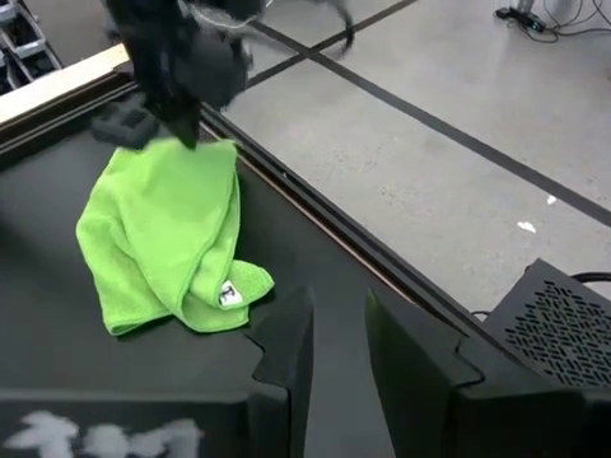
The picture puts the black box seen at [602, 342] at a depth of 63.4 cm.
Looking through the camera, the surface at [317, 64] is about 219.4 cm away.
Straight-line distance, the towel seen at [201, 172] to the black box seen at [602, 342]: 64.5 cm.
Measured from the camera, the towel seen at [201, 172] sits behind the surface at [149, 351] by 11.7 cm.
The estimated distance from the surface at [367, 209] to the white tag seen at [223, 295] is 121.0 cm.
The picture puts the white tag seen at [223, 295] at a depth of 39.4 cm.
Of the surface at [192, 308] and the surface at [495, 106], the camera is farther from the surface at [495, 106].
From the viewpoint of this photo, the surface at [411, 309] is 8.8 cm away.
